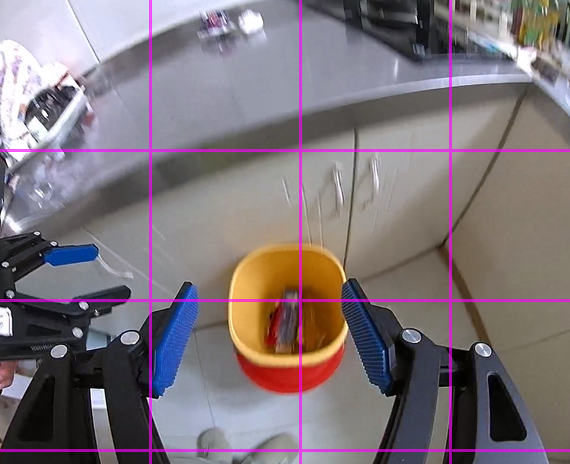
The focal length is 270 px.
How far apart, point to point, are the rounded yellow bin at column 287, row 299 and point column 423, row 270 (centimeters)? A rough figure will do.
60 centimeters
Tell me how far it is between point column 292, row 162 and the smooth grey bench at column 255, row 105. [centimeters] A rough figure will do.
9 centimeters
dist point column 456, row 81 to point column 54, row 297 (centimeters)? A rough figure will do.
94 centimeters
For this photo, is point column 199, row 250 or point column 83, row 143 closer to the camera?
point column 83, row 143
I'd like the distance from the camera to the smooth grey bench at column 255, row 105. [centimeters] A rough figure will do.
28 centimeters
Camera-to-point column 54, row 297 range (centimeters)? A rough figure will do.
47 centimeters
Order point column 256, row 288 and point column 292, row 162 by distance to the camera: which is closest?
point column 292, row 162
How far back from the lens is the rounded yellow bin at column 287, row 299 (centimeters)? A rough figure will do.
63 centimeters
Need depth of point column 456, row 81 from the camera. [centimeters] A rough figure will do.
27 centimeters
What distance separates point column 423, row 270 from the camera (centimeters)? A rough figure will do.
92 centimeters
